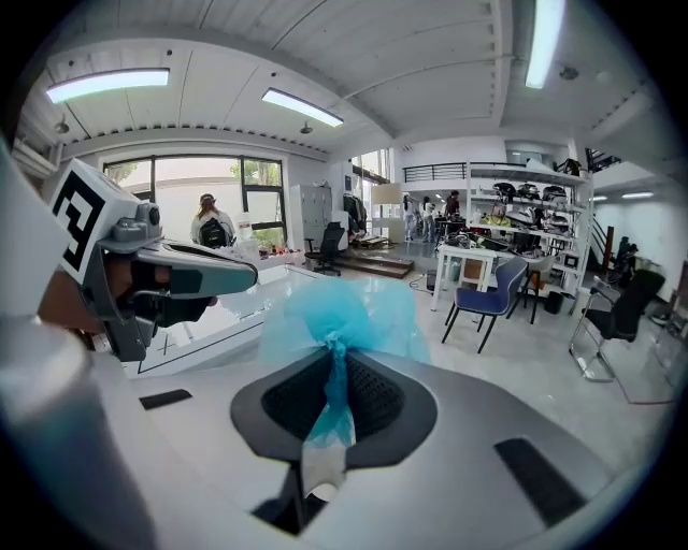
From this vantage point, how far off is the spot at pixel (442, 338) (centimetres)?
about 134.2 cm
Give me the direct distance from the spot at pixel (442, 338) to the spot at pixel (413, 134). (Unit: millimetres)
about 3519 mm
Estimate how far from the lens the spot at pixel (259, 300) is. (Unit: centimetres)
about 58.6 cm
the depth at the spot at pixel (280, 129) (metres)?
about 2.428 m
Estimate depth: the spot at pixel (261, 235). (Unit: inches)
about 138.9 in
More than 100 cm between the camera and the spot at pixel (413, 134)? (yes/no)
yes
